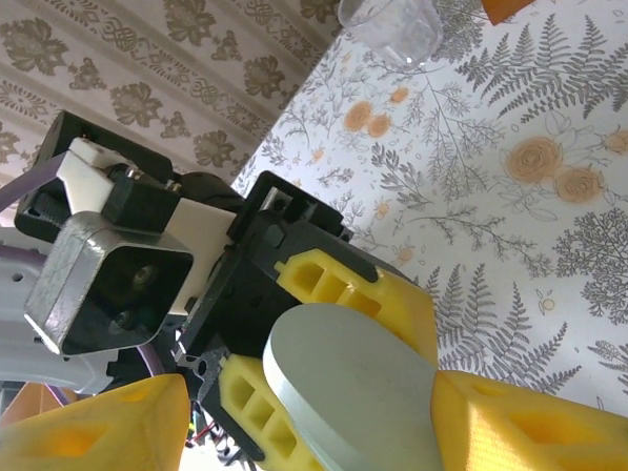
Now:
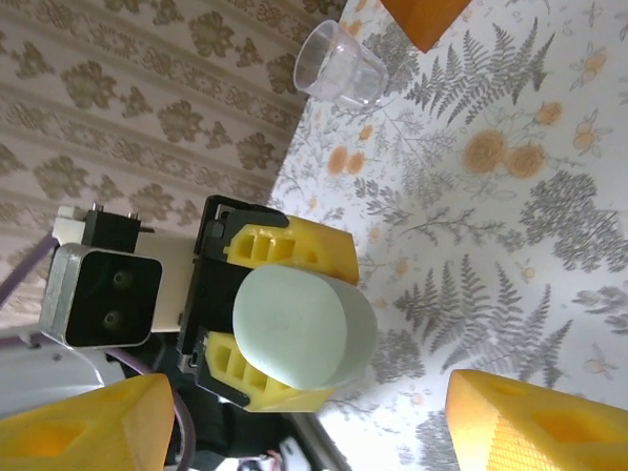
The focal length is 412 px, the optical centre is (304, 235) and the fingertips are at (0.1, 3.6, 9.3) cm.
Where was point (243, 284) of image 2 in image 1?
[289, 314]
